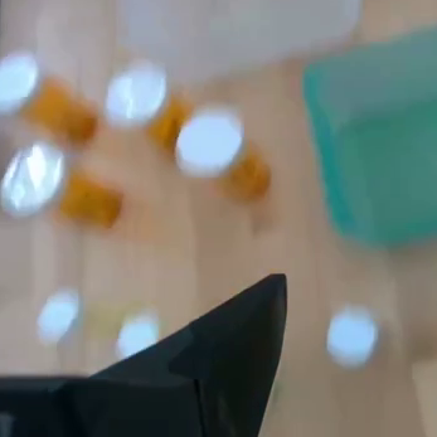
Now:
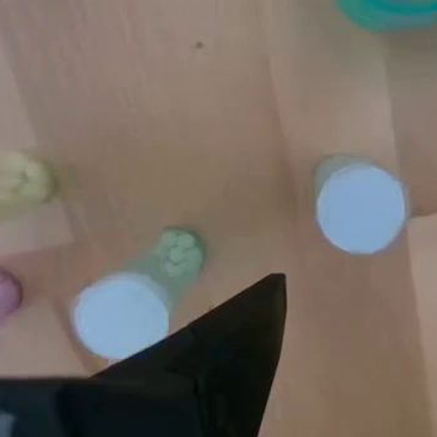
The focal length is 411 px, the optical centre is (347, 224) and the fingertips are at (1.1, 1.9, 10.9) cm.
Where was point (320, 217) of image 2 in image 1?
[328, 344]
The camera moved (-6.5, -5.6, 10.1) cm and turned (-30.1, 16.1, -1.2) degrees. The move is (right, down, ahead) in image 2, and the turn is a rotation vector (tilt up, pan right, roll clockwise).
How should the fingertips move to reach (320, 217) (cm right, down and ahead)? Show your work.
Match in image 1: (328, 344)
Lens distortion: small
Corrected for the turn = (328, 344) rotated by (30.1, -16.1, 1.2) degrees = (205, 120)
Disparity in x = 205 - 320 = -115 px
Pixels from centre = 205 - 347 = -142 px
Depth = (focal length * move right - pixels from centre * move ahead) / disparity = (411 * (-6.5) - (-142) * 10.1) / (-115) = (-2671.5 - (-1434.2)) / (-115) = -1237.3 / (-115) = 10.8 cm
Right of the camera = (x - centre x) * depth / focal length = (320 - 347) * 10.8 / 411 = -0.7 cm
Down from the camera = (y - centre y) * depth / focal length = (217 - 224) * 10.8 / 411 = -0.2 cm
Offset = (right, down, depth) - fingertips = (-0.7, -0.2, 10.8) - (1.1, 1.9, 10.9) = (-1.8, -2.1, -0.1) cm
Is that point where the fingertips would close? no
